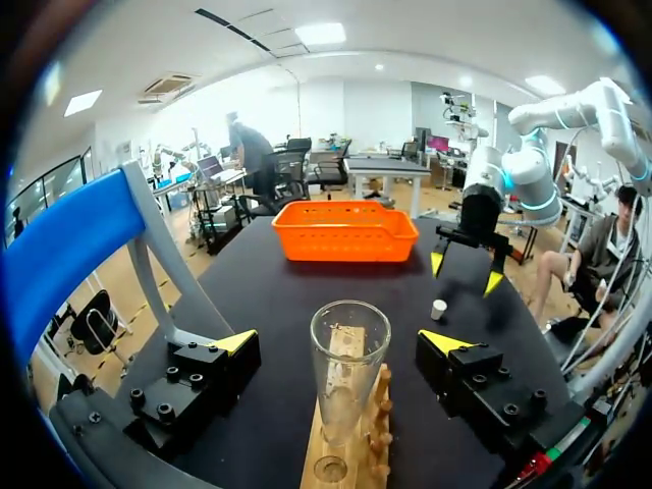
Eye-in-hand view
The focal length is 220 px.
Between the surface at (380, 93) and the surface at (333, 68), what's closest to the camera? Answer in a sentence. The surface at (333, 68) sits closer.
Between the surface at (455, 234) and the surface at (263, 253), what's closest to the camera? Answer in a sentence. The surface at (455, 234) sits closer.
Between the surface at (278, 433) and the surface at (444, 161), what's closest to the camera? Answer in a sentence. The surface at (278, 433) sits closer.
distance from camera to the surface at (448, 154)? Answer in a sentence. I'd say 4.15m.
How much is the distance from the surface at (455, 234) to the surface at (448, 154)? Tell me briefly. approx 5.07m
